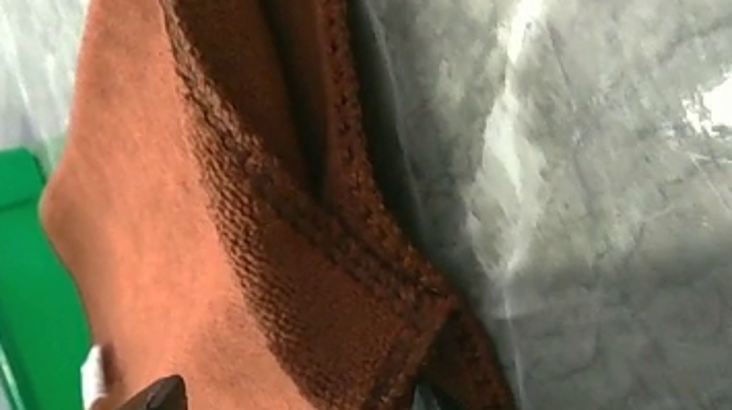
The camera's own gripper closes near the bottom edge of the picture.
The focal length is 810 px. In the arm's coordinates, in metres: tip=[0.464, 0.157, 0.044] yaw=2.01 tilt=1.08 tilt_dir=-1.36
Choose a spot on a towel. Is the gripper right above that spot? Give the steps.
Towel: at (236, 252)
Going straight down, the gripper lands at: (301, 396)
Error right in the image ≈ -0.014 m
Error up in the image ≈ 0.025 m
Image right, in the arm's axes = (cos(yaw), sin(yaw)) = (cos(2.01), sin(2.01)) = (-0.425, 0.905)
Image up, in the arm's axes = (-sin(yaw), cos(yaw)) = (-0.905, -0.425)
Move = error right × image right + error up × image up = -0.014 × (-0.425, 0.905) + 0.025 × (-0.905, -0.425) = (-0.017, -0.023) m
New position = tip + move = (0.464, 0.157) + (-0.017, -0.023) = (0.447, 0.134) m
Length of the move = √((-0.017)² + (-0.023)²) = 0.029 m
Lined up (within 0.02 m)? 0.029 ≥ 0.02, so no
